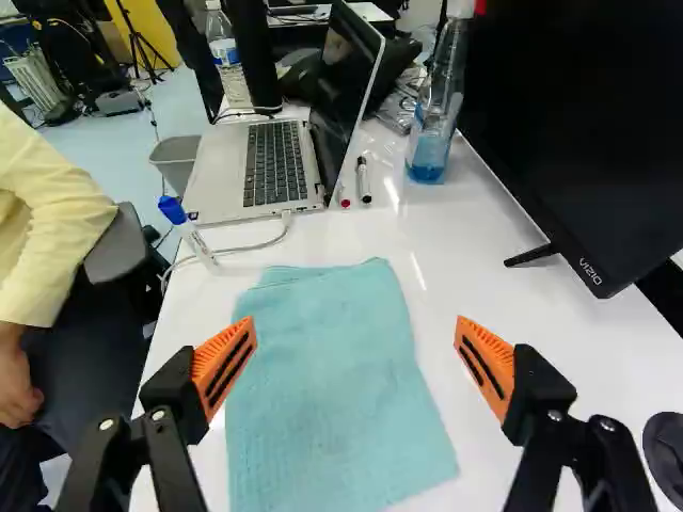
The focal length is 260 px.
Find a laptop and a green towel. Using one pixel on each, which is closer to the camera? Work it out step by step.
Laptop: pixel (269, 168), depth ≈ 45.0 cm
Green towel: pixel (335, 429), depth ≈ 21.9 cm
Compare the depths: 21.9 < 45.0
Closer: green towel
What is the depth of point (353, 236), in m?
0.371
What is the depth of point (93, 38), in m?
2.099
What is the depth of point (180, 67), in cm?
315.2
